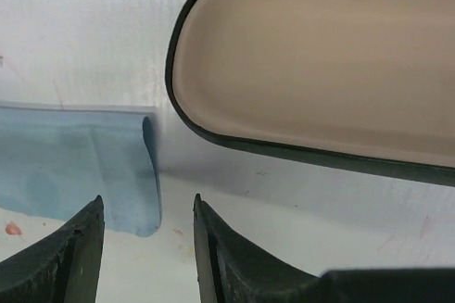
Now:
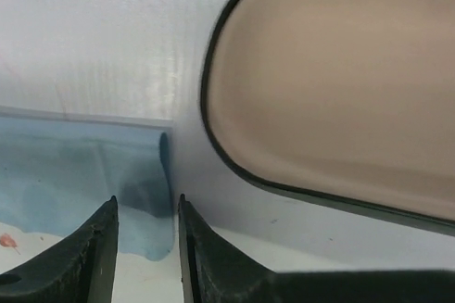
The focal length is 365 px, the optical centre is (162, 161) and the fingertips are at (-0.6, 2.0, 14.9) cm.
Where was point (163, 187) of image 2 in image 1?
[148, 165]
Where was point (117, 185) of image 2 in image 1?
[108, 166]
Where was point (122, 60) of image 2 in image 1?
[109, 56]
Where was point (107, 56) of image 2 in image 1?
[96, 54]
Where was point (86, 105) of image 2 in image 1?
[80, 96]
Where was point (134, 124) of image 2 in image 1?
[122, 111]
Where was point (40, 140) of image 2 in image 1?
[40, 129]
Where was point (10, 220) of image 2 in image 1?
[15, 208]
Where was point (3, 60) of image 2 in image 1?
[8, 61]
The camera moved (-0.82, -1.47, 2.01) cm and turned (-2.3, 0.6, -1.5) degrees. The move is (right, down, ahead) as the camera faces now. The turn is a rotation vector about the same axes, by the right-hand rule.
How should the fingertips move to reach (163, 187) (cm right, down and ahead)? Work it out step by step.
Match in image 1: (148, 165)
Lens distortion: small
Corrected for the turn = (148, 165) rotated by (2.3, -0.6, 1.5) degrees = (144, 150)
Parallax in y = 150 - 187 = -37 px
Pixels from centre = 150 - 161 = -11 px
Depth = (focal length * move down - pixels from centre * move ahead) / parallax = (365 * (-1.47) - (-11) * 2.01) / (-37) = (-536.55 - (-22.11)) / (-37) = -514.44 / (-37) = 13.9 cm
Right of the camera = (x - centre x) * depth / focal length = (163 - 162) * 13.9 / 365 = 0.0 cm
Down from the camera = (y - centre y) * depth / focal length = (187 - 161) * 13.9 / 365 = 1.0 cm
From the fingertips = (right, down, depth) - fingertips = (0.0, 1.0, 13.9) - (-0.6, 2.0, 14.9) = (0.6, -1.0, -1.0) cm
Between the fingers? maybe
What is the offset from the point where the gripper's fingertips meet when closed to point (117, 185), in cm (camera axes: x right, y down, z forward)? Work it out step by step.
Match in image 1: (108, 166)
Lens distortion: small
Corrected for the turn = (108, 166) rotated by (2.3, -0.6, 1.5) degrees = (104, 150)
Parallax in y = 150 - 185 = -35 px
Pixels from centre = 150 - 161 = -11 px
Depth = (focal length * move down - pixels from centre * move ahead) / parallax = (365 * (-1.47) - (-11) * 2.01) / (-35) = (-536.55 - (-22.11)) / (-35) = -514.44 / (-35) = 14.7 cm
Right of the camera = (x - centre x) * depth / focal length = (117 - 162) * 14.7 / 365 = -1.8 cm
Down from the camera = (y - centre y) * depth / focal length = (185 - 161) * 14.7 / 365 = 1.0 cm
From the fingertips = (right, down, depth) - fingertips = (-1.8, 1.0, 14.7) - (-0.6, 2.0, 14.9) = (-1.2, -1.0, -0.2) cm
Between the fingers? maybe
